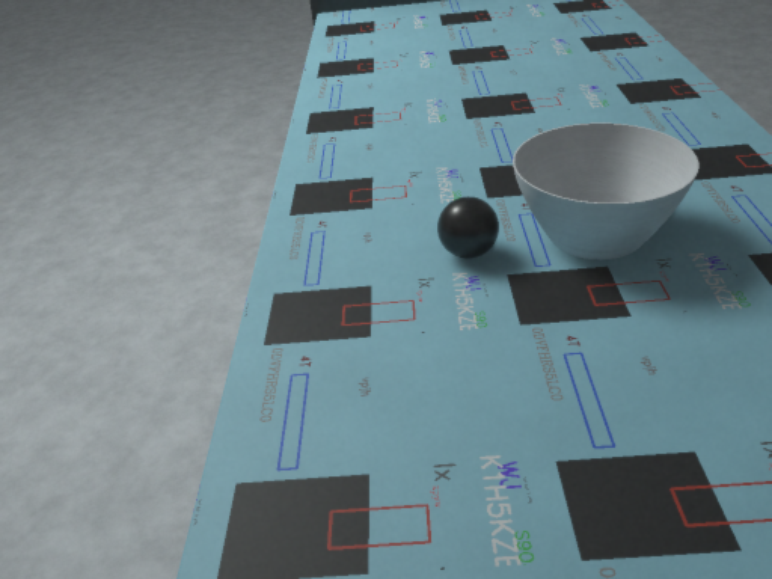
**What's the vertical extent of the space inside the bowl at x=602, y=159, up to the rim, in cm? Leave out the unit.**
6

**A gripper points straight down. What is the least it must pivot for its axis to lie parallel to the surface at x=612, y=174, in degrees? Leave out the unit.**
27

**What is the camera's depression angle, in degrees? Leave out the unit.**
36

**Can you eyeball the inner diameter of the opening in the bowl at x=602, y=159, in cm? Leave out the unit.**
14

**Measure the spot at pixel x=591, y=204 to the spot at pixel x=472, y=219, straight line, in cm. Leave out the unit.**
9

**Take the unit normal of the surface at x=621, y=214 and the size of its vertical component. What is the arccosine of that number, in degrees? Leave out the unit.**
74

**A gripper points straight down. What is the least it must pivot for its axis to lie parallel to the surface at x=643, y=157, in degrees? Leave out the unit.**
22

